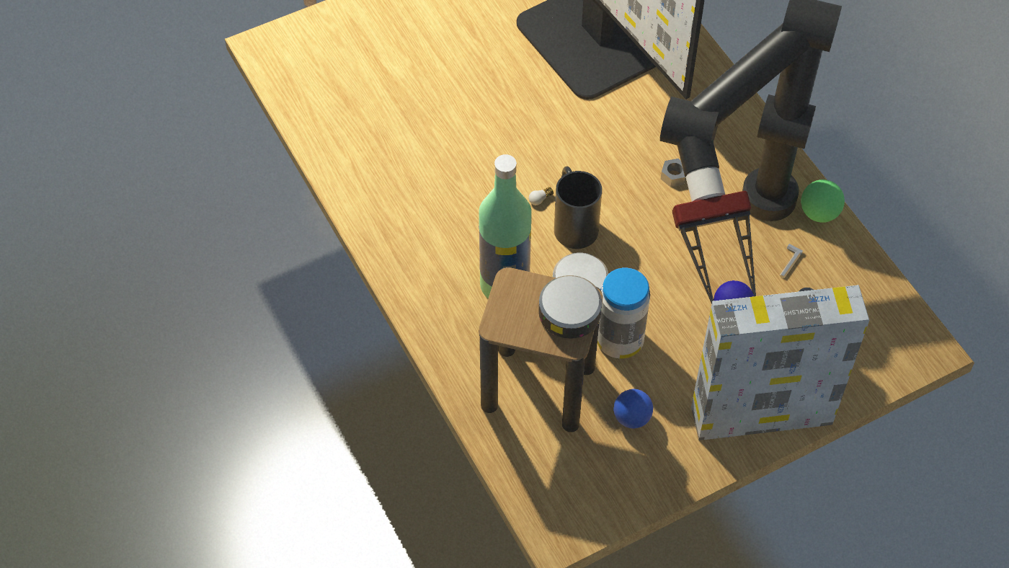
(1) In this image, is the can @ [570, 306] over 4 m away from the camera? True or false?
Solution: False.
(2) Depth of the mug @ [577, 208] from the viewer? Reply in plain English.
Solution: Close to 2.47 m.
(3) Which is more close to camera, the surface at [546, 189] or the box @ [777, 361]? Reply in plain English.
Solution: Closer: the box @ [777, 361]
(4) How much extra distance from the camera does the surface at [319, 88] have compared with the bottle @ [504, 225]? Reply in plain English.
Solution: It's 0.39 m deeper.
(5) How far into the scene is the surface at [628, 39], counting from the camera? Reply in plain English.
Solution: I'd estimate 2.78 m.
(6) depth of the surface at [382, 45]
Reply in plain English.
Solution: It's about 2.78 m away.
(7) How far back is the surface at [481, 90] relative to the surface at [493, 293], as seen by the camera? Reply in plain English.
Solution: Around 0.46 m, I think.
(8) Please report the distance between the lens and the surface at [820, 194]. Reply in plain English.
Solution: Somewhere near 2.53 m.
